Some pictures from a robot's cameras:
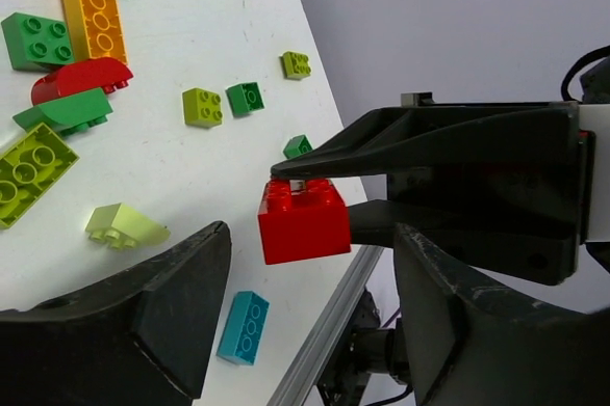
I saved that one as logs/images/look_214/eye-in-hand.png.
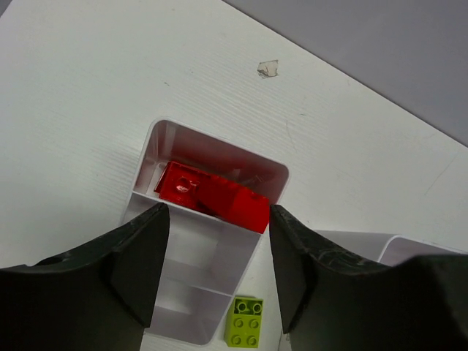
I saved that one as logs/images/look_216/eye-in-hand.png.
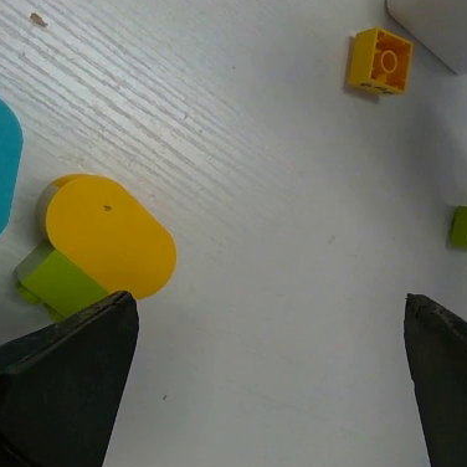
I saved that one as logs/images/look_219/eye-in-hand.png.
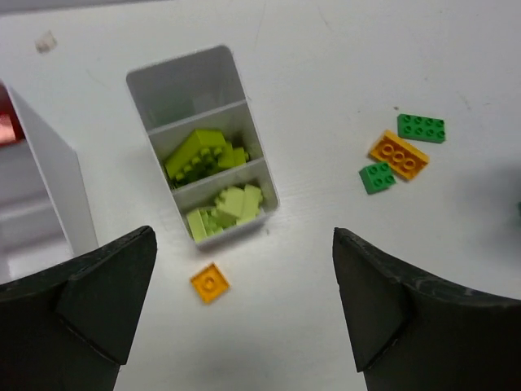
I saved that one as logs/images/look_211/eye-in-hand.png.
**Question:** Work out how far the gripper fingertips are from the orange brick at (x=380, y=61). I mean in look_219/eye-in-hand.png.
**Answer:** I'd put it at 20.4 centimetres.

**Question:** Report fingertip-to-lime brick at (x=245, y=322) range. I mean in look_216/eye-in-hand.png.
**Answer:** About 18.8 centimetres from the lime brick at (x=245, y=322).

